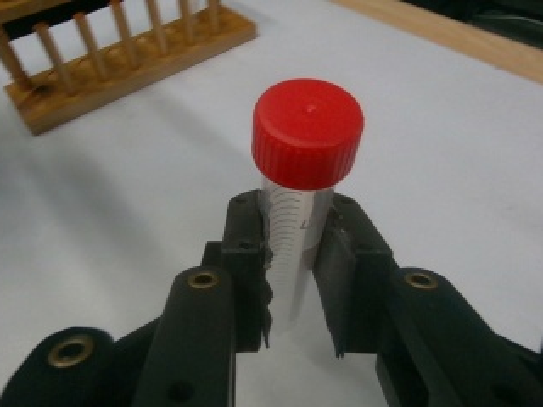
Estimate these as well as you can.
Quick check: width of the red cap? Looks like 1.6 cm.
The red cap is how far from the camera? Roughly 5.6 cm from the viewpoint.
